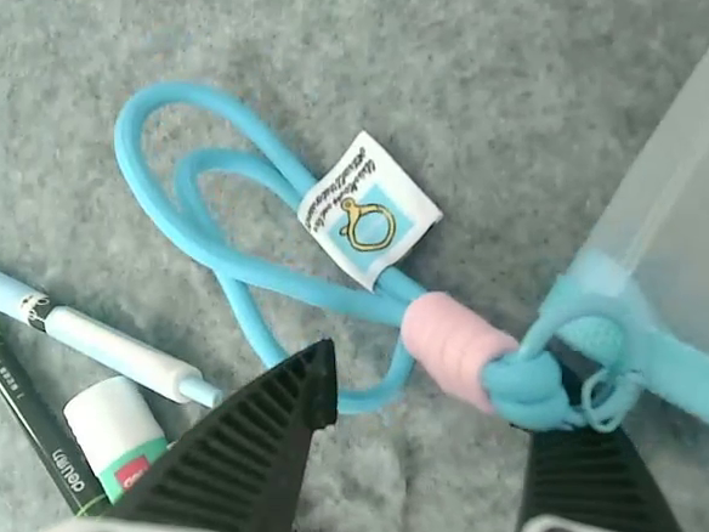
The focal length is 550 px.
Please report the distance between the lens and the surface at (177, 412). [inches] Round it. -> 7
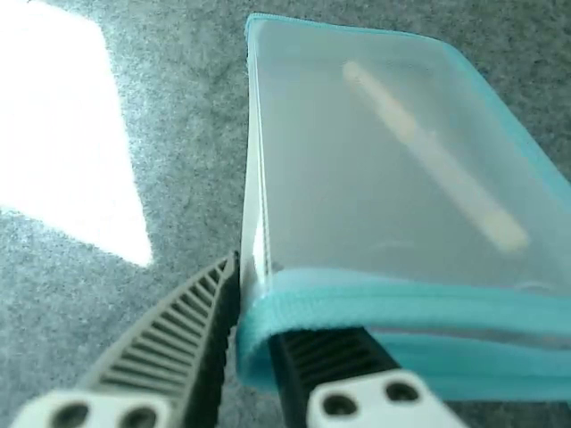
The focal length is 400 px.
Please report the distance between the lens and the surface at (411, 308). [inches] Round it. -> 3
